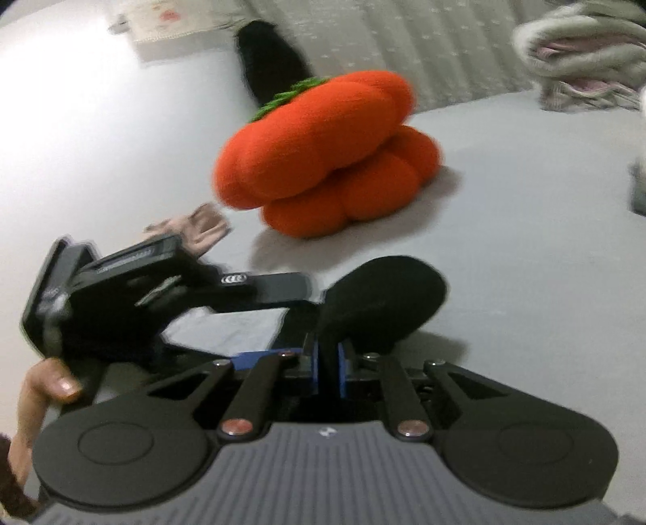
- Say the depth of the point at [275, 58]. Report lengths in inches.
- ~73 in
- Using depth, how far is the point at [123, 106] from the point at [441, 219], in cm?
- ~190 cm
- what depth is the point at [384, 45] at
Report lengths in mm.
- ~1670 mm
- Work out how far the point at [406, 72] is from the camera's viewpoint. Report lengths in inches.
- ~68 in
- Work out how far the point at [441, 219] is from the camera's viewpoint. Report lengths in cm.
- ~38 cm
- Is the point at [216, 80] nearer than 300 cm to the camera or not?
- yes
